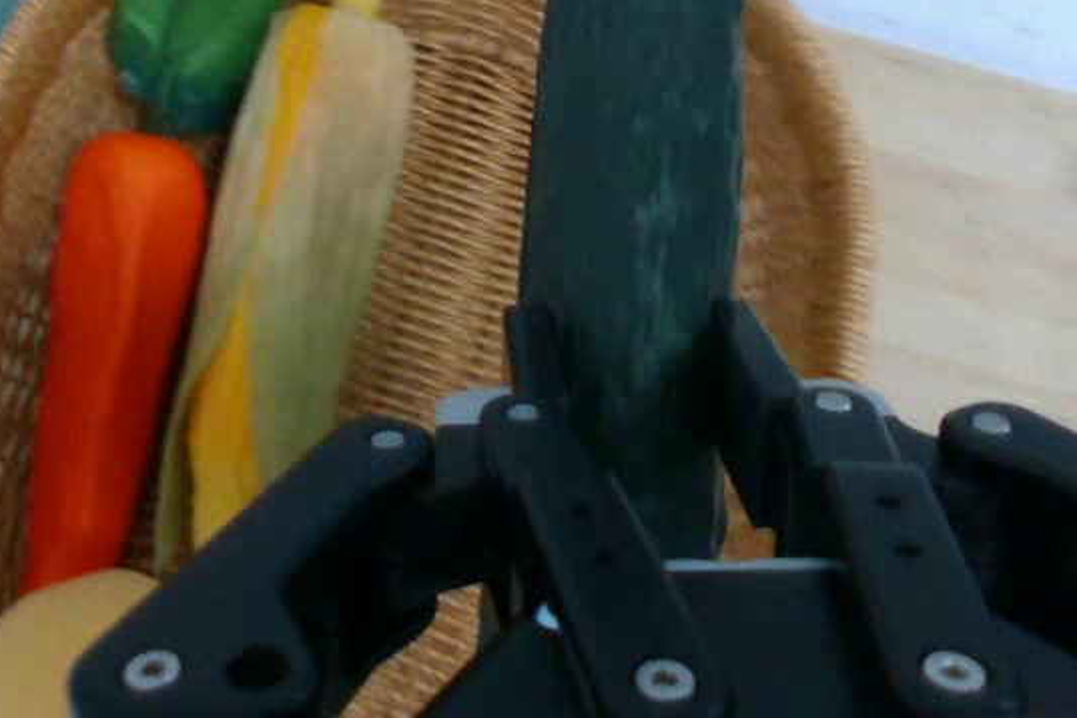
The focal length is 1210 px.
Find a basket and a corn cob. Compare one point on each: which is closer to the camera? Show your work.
Basket: at (458, 237), depth ≈ 42.0 cm
Corn cob: at (295, 277), depth ≈ 35.8 cm
Depths: 35.8 < 42.0
Answer: corn cob
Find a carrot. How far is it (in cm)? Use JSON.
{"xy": [103, 337], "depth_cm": 36.5}
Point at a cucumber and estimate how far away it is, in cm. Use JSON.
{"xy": [636, 139], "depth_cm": 17.8}
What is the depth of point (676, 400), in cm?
17.7
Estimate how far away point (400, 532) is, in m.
0.140
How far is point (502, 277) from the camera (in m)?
0.416
